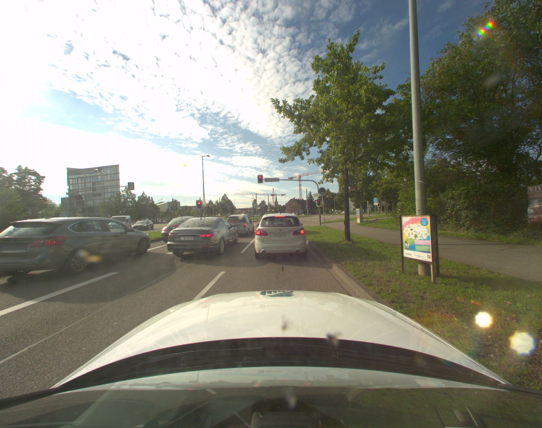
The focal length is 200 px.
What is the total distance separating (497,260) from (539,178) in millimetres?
4419

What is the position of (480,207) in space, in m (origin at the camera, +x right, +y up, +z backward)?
(8.55, 0.25, -8.21)

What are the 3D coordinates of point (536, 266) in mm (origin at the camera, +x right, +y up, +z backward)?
(5515, -1083, -4169)

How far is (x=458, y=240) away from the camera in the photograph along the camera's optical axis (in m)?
7.59

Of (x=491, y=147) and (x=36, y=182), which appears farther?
(x=36, y=182)

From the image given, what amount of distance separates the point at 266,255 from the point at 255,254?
127 centimetres

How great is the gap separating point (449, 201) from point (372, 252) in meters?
6.01

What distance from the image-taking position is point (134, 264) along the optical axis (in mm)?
6690

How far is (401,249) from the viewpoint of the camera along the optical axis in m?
4.37

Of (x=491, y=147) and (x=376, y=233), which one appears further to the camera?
(x=376, y=233)

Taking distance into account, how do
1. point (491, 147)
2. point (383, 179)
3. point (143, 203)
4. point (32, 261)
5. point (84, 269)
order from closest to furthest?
1. point (32, 261)
2. point (84, 269)
3. point (491, 147)
4. point (383, 179)
5. point (143, 203)

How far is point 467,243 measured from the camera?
275 inches

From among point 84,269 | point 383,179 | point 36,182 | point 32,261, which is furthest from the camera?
point 36,182

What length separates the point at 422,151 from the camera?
412 centimetres

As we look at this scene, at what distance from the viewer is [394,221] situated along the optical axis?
21.2 m

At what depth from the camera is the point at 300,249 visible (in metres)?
6.54

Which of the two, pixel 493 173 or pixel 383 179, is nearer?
pixel 493 173

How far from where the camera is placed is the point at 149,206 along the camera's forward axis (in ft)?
260

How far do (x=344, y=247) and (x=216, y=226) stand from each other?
492 centimetres

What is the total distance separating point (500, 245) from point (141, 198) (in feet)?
309

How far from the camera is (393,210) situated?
17.4 metres

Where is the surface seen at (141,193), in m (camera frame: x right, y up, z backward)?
(-49.54, 7.93, -79.48)

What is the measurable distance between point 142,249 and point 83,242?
2.55 m
